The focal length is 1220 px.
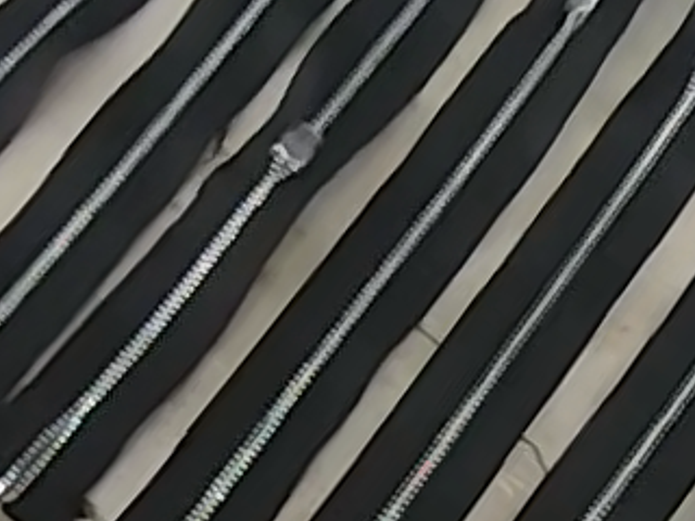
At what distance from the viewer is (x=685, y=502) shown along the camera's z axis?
1.020 feet

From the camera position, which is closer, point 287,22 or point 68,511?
point 68,511

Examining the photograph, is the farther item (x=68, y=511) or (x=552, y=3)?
(x=552, y=3)

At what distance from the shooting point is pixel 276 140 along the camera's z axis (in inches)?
13.36

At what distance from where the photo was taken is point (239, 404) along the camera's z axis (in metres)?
0.322

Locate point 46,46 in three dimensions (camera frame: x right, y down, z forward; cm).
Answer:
(-8.6, -6.1, 35.4)

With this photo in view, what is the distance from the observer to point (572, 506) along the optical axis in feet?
1.026

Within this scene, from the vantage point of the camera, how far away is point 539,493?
1.027ft

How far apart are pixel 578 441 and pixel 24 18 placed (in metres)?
0.198

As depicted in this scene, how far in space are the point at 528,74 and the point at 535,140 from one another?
0.064 feet

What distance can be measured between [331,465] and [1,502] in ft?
0.277

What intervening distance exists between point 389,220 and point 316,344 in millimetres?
40

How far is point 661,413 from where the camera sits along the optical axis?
0.318m

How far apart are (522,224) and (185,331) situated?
0.096m

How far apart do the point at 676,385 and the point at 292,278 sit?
0.107 metres

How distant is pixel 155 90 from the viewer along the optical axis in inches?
13.69

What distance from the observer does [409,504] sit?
1.025 feet

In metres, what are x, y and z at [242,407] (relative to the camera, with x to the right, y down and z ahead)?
(-0.027, 0.039, 0.322)

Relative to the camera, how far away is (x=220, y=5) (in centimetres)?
35.6

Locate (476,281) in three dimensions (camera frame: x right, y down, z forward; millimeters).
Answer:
(35, 6, 330)
